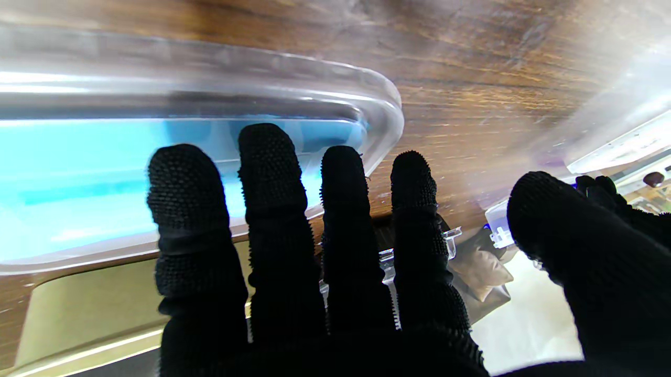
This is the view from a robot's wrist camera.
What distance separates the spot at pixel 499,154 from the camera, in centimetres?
23.2 cm

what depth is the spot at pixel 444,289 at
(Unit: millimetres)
93 mm

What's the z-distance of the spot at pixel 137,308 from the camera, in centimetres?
16.6 cm

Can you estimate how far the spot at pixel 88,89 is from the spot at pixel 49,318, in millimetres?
165 mm

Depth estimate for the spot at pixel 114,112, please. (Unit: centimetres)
6.3 cm

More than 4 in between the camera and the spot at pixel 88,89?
no

